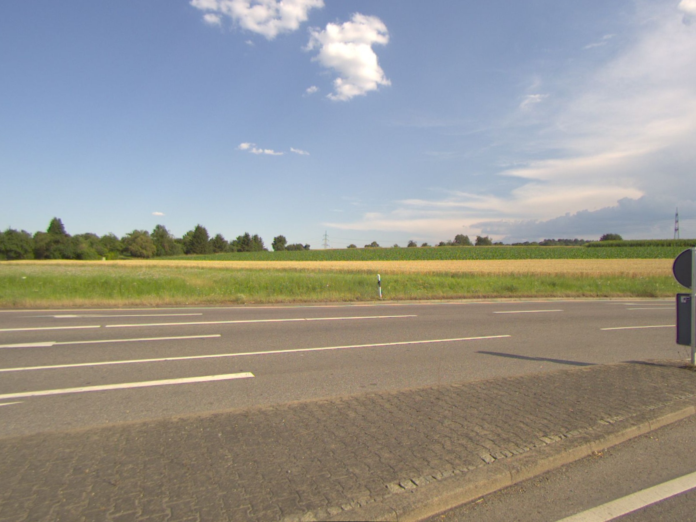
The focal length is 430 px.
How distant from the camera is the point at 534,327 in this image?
33.8 ft

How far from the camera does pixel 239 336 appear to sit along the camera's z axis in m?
8.77

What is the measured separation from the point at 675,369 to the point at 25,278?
66.2ft

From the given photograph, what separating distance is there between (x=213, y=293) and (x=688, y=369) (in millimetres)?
13770

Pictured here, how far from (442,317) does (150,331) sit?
7.46 meters

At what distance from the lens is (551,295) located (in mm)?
19728

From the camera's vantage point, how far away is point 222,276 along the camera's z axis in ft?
63.3

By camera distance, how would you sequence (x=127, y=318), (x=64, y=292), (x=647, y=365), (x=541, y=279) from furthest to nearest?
(x=541, y=279), (x=64, y=292), (x=127, y=318), (x=647, y=365)

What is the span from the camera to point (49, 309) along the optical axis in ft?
41.7

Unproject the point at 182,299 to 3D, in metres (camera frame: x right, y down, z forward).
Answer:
(-5.74, 1.28, 14.98)

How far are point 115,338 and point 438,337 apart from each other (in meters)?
6.37

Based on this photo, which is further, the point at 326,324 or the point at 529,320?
the point at 529,320

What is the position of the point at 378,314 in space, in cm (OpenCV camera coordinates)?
(91, 151, 1259)

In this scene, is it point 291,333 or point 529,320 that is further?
point 529,320

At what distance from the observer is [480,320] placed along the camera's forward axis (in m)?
11.4

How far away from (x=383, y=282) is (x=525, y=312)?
26.5ft

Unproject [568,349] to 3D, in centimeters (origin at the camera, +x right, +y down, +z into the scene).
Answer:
(401, 155, 773)

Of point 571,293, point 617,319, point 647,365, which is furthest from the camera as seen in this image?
point 571,293

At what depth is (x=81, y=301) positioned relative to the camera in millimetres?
14040

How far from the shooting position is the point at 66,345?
7.64 m

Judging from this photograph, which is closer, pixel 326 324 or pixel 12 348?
pixel 12 348

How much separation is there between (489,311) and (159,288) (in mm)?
12606

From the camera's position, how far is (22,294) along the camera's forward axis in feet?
46.7
